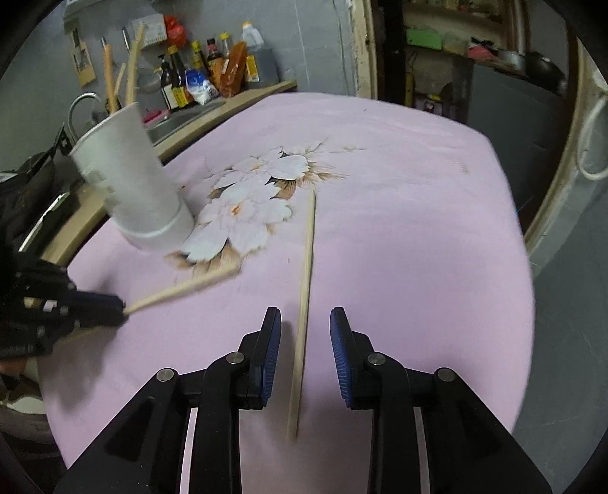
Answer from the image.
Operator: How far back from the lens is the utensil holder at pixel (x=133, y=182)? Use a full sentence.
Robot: From where the picture was taken, the utensil holder at pixel (x=133, y=182) is about 14.0 cm away.
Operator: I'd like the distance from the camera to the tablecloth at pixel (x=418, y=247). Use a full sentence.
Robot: The range from the camera to the tablecloth at pixel (x=418, y=247) is 14.7 cm.
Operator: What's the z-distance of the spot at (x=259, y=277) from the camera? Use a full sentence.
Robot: The distance from the camera to the spot at (x=259, y=277) is 15.9 cm.
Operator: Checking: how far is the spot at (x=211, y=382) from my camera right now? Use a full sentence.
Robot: The spot at (x=211, y=382) sits 6.1 cm from the camera.
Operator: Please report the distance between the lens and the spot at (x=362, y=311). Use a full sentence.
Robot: Relative to the camera, the spot at (x=362, y=311) sits at a depth of 13.0 cm.
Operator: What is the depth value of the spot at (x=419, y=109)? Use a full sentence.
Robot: Along the camera's viewing axis, the spot at (x=419, y=109) is 129.8 cm out.
